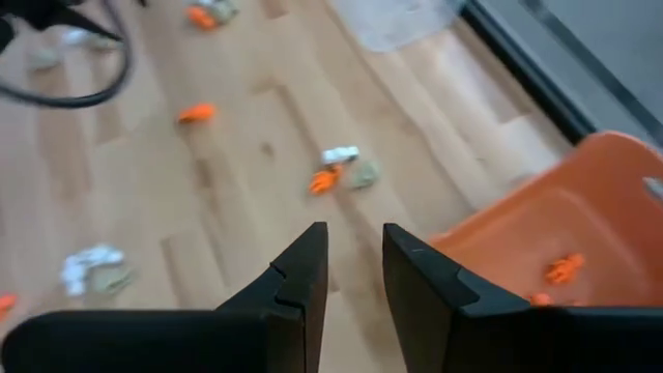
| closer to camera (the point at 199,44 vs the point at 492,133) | the point at 492,133 |
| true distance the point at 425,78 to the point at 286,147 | 6.8 in |
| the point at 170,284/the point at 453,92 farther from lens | the point at 453,92 |
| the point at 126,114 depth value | 14.2 in |
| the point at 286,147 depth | 13.4 in |
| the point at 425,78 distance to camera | 14.6 in |
